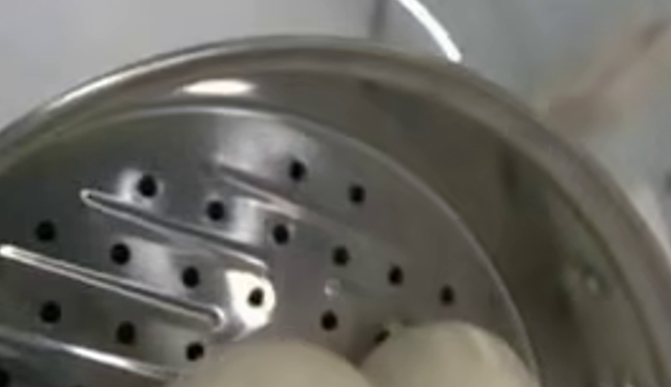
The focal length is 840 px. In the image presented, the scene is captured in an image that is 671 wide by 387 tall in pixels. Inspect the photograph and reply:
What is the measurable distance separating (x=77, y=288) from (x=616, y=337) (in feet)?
0.60

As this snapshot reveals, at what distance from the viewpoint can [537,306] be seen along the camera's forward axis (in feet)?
1.04

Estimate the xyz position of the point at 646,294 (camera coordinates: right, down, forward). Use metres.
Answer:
(0.098, 0.033, 0.277)

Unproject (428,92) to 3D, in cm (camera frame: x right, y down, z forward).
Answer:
(2.4, -2.6, 23.3)

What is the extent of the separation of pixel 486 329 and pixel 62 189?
166 mm

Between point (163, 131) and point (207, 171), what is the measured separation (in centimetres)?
2.0

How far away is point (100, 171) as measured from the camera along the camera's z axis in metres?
0.25

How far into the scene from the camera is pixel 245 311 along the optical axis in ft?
0.91

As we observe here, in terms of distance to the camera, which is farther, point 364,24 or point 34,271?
point 364,24

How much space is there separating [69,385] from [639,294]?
0.18 m

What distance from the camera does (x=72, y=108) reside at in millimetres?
188

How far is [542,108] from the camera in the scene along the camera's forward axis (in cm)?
54.6

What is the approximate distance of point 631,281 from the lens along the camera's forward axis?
0.28m

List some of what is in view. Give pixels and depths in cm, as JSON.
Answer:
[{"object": "cover", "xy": [555, 1], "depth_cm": 55.8}]

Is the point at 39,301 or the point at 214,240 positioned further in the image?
the point at 214,240

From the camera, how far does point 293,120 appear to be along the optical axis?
28.8 centimetres

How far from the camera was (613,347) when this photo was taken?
0.30 m
